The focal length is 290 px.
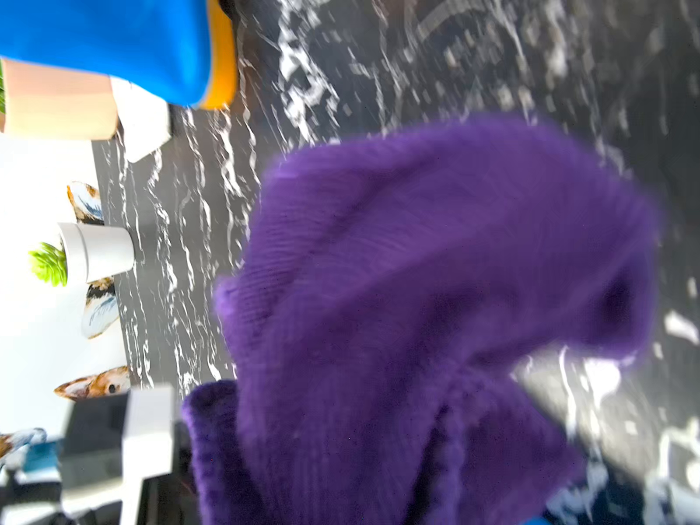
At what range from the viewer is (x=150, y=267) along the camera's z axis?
1.374ft

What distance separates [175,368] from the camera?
1.375 feet

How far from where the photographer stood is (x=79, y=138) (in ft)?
1.317

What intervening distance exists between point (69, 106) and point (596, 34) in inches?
20.62

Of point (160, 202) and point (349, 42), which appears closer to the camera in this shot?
point (349, 42)

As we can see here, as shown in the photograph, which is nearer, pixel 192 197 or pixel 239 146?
pixel 239 146

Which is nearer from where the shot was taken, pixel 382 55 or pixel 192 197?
pixel 382 55

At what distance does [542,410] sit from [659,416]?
45mm

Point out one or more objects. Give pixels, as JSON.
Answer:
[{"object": "fuzzy purple cloth", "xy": [416, 295]}]

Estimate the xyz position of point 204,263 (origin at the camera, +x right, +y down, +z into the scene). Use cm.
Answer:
(-17.5, 0.1, 33.8)

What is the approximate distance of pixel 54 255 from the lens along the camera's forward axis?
1.244 feet

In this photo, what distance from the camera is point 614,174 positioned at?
0.145 meters

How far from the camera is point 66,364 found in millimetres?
536

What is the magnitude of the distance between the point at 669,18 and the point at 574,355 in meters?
0.140

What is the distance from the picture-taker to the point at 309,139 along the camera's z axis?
0.233 metres

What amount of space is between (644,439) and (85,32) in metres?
0.381

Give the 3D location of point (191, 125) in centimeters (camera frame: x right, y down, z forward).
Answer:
(-17.7, -14.1, 31.3)

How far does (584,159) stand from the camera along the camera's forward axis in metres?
0.147
